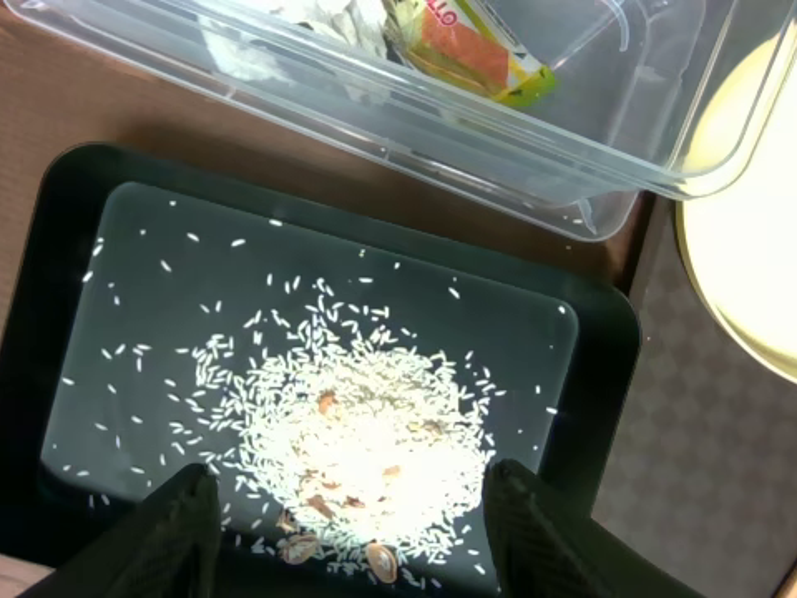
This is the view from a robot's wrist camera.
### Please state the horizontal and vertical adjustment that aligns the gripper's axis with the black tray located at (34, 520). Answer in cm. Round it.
You'd move 15 centimeters to the left and 14 centimeters down.

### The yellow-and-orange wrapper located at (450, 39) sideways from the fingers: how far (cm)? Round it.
Should be 5 centimeters to the right.

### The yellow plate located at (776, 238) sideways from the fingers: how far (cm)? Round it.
Should be 22 centimeters to the right.

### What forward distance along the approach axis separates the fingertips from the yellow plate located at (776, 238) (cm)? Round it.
Estimated 19 centimeters.

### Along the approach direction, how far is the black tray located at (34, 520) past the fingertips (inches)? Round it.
Approx. 5 inches.

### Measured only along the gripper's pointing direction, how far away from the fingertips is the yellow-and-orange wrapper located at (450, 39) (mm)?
Still 210 millimeters.

